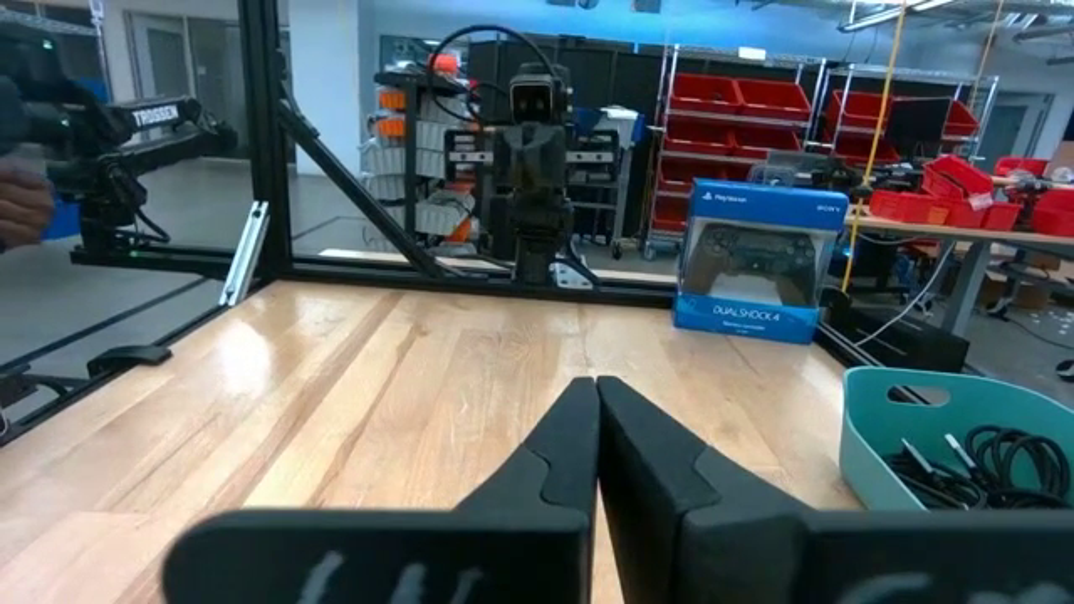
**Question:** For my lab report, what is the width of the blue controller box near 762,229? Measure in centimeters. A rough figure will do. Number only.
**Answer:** 16

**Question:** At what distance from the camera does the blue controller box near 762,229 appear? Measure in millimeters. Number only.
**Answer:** 632

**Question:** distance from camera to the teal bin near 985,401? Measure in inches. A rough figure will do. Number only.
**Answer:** 16

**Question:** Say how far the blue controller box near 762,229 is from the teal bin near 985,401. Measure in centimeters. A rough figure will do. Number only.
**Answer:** 29

